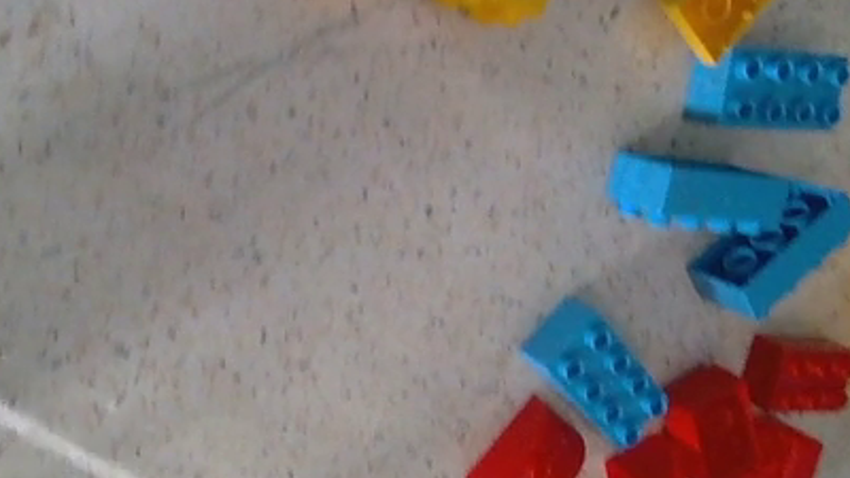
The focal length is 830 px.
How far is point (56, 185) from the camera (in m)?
0.264
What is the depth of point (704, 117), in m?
0.332
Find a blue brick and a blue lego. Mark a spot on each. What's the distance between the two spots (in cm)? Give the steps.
Blue brick: pixel (664, 190), depth ≈ 30.8 cm
Blue lego: pixel (574, 347), depth ≈ 32.7 cm
Difference across the image ≈ 6.7 cm
Depth difference = 32.7 − 30.8 = 1.9 cm
Total distance = √(difference across the image² + depth difference²) = √(6.7² + 1.9²) = 7.0 cm
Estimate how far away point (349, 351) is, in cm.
31.6
